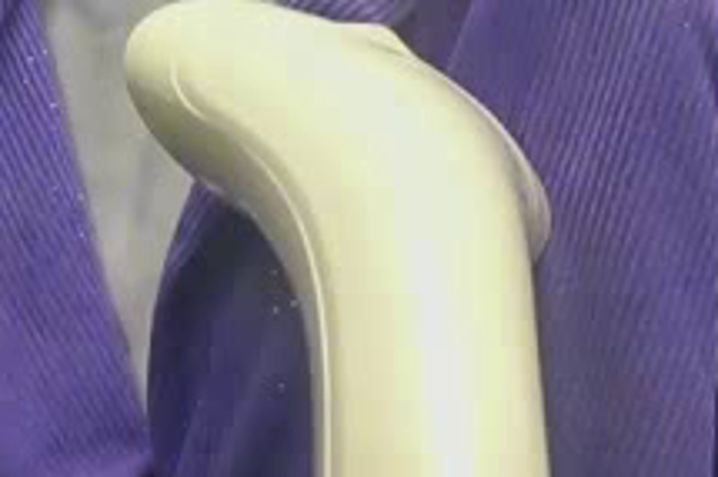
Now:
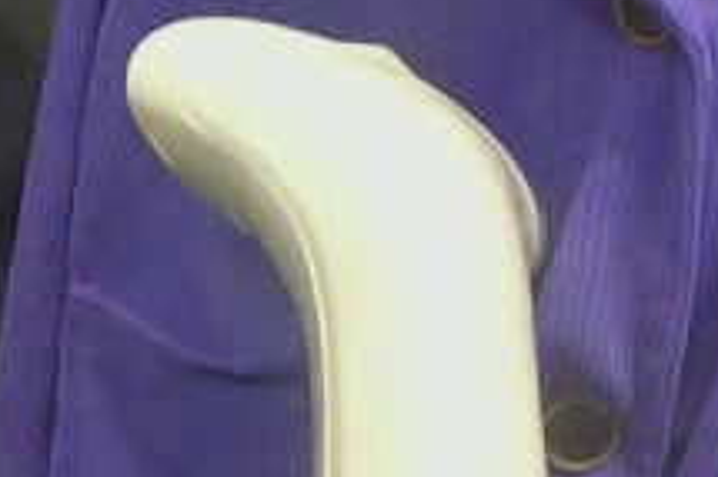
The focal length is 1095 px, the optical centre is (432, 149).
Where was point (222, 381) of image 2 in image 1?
out of view
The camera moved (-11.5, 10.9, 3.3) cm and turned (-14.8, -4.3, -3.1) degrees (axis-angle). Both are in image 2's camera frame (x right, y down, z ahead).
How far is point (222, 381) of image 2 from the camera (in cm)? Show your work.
Same point in image 1: out of view, so can't triangulate
Estimated depth ≈ 32.4 cm
